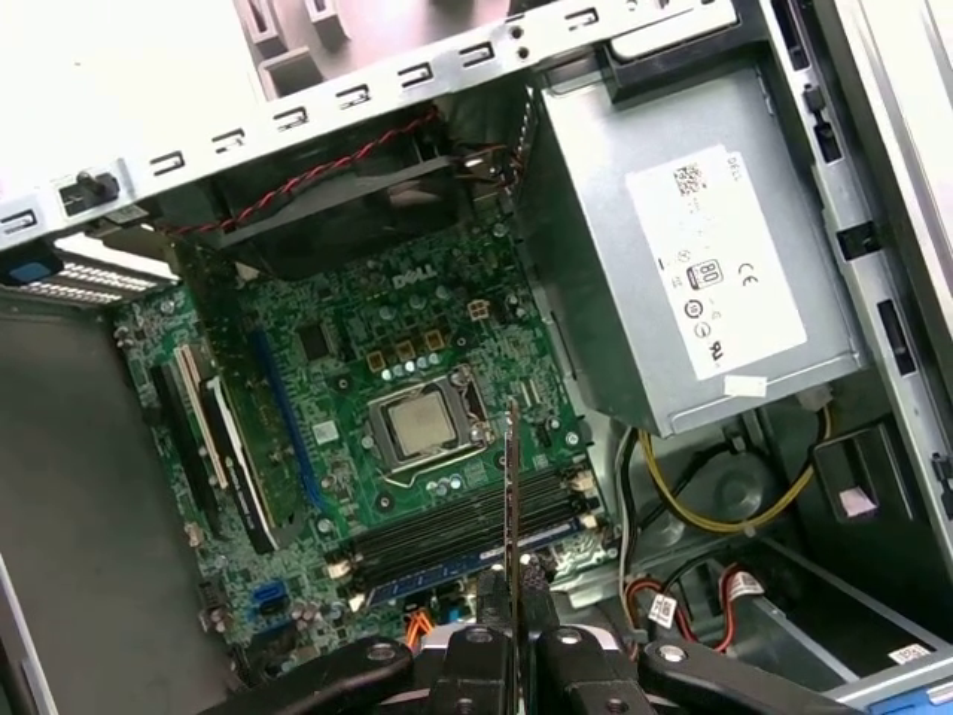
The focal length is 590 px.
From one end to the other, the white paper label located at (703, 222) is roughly 7.7 cm.
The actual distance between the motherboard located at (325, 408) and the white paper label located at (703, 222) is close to 23.5 cm.
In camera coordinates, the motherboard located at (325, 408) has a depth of 35.3 cm.
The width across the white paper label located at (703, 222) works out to 4.2 cm.
